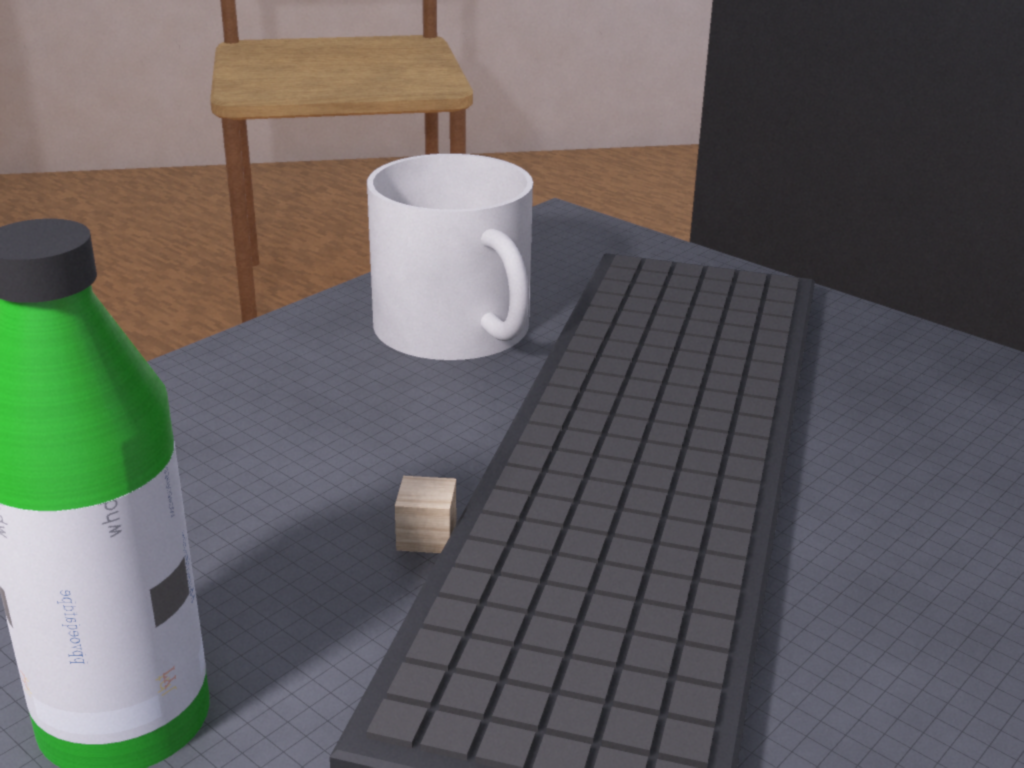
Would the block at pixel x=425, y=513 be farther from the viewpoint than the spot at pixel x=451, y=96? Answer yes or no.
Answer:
no
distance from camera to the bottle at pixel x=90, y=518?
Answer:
Roughly 14.3 in.
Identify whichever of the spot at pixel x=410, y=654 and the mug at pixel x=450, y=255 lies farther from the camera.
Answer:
The mug at pixel x=450, y=255 is the more distant one.
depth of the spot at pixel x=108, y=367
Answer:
Maybe 14.1 in.
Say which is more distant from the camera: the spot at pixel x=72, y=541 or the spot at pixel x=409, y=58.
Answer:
Farther: the spot at pixel x=409, y=58
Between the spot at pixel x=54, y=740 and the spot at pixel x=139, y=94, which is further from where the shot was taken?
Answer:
The spot at pixel x=139, y=94 is further.
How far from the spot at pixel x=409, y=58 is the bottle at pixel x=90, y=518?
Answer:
It comes to 78.8 in.
